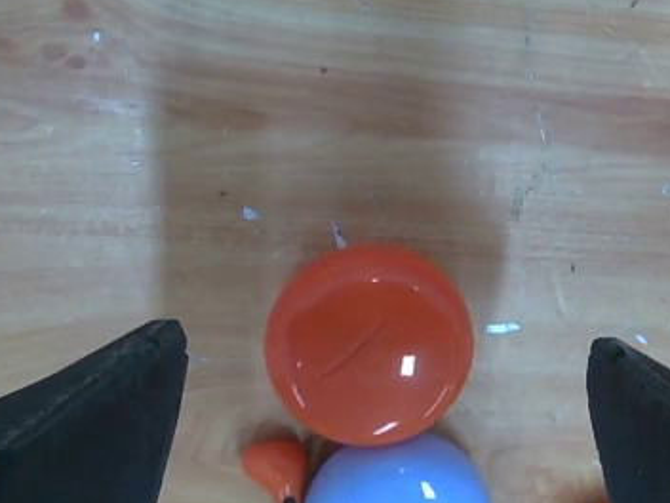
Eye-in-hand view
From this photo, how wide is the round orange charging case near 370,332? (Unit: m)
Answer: ~0.048 m
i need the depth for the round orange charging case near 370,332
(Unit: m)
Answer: ~0.167 m
